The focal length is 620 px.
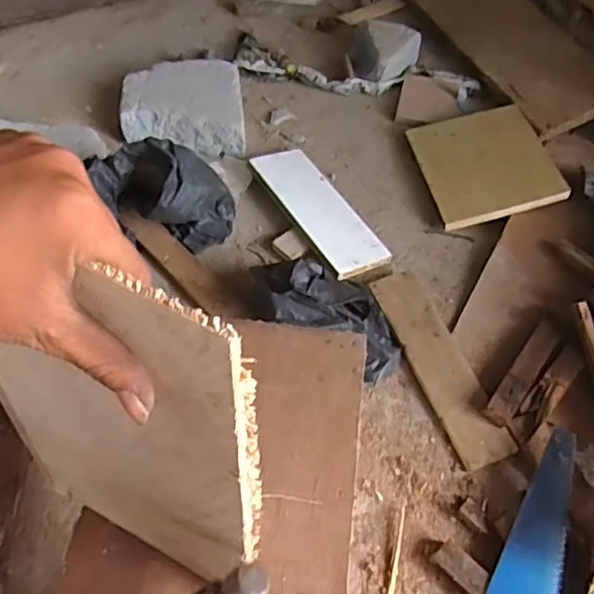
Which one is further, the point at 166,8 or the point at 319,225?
the point at 166,8

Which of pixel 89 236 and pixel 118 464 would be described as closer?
pixel 89 236

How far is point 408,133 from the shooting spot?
1.080 meters

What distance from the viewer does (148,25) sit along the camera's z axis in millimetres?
1276

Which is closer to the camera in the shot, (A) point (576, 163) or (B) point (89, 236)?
(B) point (89, 236)

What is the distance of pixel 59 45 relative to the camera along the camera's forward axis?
4.007 feet

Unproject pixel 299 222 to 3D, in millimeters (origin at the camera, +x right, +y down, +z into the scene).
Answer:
(3, -114, 947)

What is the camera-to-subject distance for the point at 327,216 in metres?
0.966

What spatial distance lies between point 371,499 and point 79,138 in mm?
705

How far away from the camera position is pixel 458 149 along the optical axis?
41.36 inches

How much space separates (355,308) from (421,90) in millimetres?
519

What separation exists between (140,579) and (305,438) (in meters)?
0.176

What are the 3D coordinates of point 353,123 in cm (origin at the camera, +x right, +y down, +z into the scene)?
(10.2, -31.2, 112.5)

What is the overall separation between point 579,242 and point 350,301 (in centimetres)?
36.1

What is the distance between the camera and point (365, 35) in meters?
1.192

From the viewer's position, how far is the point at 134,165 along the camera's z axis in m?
0.886

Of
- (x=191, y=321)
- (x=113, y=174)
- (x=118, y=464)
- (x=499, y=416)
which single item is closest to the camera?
(x=191, y=321)

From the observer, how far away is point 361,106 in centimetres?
114.5

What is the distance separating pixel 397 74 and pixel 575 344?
635 millimetres

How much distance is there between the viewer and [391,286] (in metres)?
0.906

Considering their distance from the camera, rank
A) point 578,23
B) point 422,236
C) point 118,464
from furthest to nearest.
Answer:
point 578,23
point 422,236
point 118,464

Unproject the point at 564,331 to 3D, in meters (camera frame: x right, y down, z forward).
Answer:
(0.363, 0.047, 0.848)

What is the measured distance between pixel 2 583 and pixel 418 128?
904mm
